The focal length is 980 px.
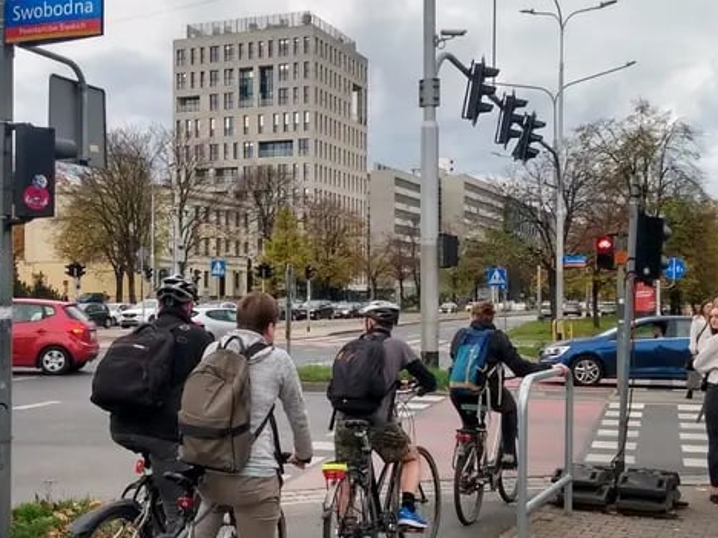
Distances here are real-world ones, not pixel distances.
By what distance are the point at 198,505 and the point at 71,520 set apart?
9.55 feet

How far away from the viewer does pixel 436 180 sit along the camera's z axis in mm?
19325

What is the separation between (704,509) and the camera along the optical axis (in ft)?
26.1

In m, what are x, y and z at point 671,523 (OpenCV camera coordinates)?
(2.35, 1.92, 7.39)

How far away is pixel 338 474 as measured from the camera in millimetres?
5142

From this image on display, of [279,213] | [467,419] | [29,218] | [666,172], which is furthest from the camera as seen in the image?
[279,213]

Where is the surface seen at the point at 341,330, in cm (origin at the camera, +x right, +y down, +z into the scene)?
(-94, 325, 5149)

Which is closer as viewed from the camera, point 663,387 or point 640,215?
point 640,215

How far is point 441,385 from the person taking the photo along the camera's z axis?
16.9 meters

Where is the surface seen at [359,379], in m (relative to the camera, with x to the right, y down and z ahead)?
(0.00, 0.66, 5.79)

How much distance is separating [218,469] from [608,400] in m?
13.9

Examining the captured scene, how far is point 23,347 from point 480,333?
16.3 metres

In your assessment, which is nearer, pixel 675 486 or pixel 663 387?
pixel 675 486

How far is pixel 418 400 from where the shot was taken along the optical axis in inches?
641

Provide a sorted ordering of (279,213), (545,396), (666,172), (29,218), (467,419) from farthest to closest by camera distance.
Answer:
(279,213), (666,172), (545,396), (467,419), (29,218)

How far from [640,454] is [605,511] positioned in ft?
12.8

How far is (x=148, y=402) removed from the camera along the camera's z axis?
4.71 meters

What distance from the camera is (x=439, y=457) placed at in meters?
11.1

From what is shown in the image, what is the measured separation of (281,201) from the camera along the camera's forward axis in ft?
260

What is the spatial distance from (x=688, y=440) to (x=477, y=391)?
612 centimetres

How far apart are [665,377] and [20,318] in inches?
548

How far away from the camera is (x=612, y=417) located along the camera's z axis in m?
14.7
